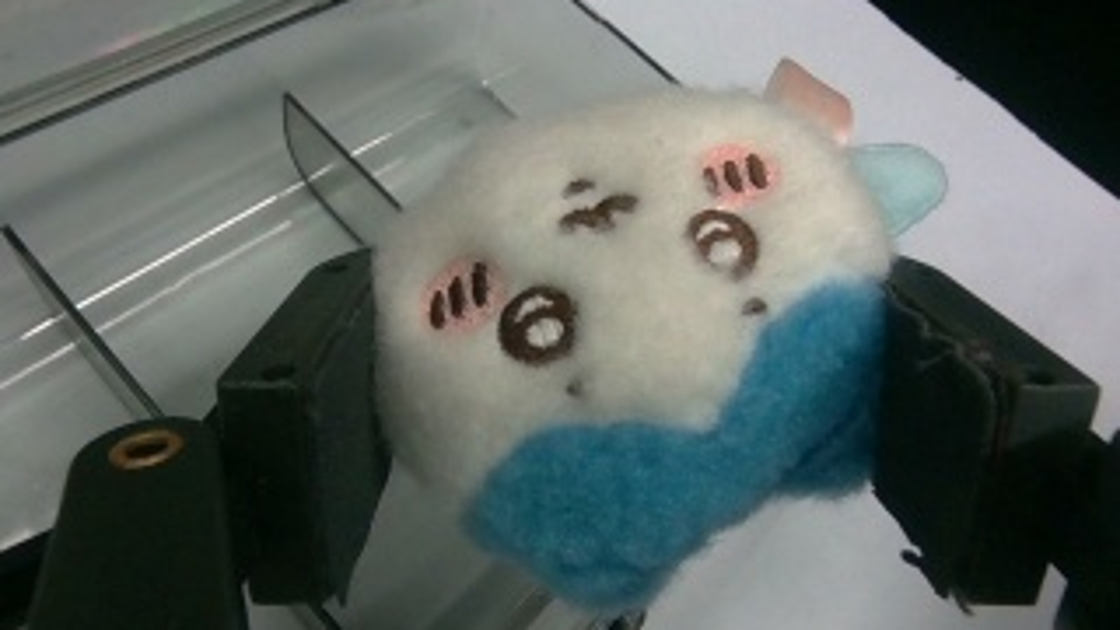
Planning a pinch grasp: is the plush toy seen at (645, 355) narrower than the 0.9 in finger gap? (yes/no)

No

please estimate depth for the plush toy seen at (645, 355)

0.066 m

